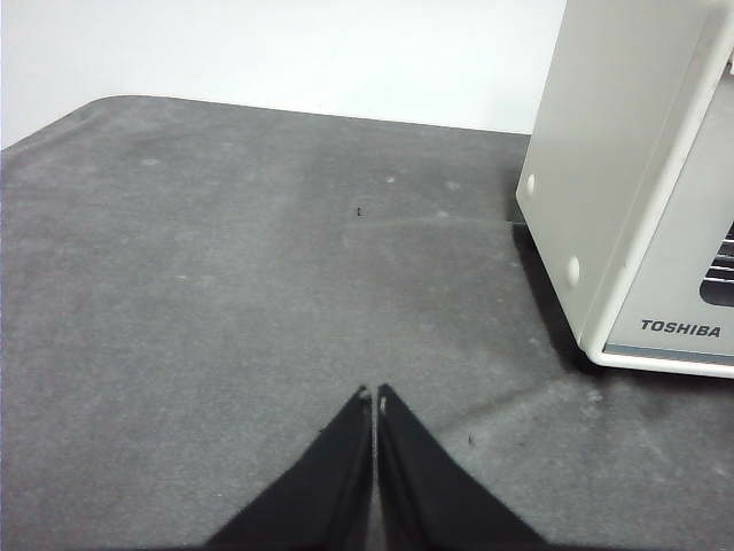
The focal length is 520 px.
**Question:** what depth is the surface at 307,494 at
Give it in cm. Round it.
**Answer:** approximately 8 cm

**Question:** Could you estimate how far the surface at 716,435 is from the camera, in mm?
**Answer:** approximately 278 mm

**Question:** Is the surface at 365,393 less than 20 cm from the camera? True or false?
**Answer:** false

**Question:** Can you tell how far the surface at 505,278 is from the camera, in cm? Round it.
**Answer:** approximately 39 cm

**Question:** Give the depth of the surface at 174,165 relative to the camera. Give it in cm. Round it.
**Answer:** approximately 51 cm

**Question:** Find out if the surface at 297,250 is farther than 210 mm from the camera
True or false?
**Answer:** true

